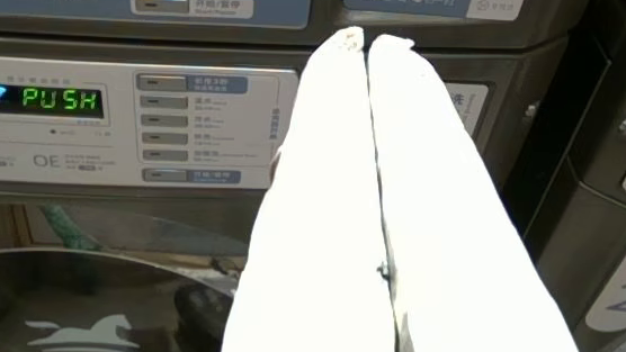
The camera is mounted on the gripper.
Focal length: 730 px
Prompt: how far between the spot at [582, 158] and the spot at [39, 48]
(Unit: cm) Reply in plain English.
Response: 38.8 cm or so.

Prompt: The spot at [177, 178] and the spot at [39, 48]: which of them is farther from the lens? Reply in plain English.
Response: The spot at [177, 178] lies farther out.

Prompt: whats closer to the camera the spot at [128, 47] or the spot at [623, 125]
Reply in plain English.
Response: The spot at [128, 47], it seems.

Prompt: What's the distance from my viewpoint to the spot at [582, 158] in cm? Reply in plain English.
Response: It's 56.0 cm away.

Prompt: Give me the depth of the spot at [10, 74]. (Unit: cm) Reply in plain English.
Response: That's 41.5 cm.

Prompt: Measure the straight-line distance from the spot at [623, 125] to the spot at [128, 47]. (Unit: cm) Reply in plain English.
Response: 33.4 cm or so.

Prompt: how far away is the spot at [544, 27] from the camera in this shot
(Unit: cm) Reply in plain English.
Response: Approximately 43.4 cm.

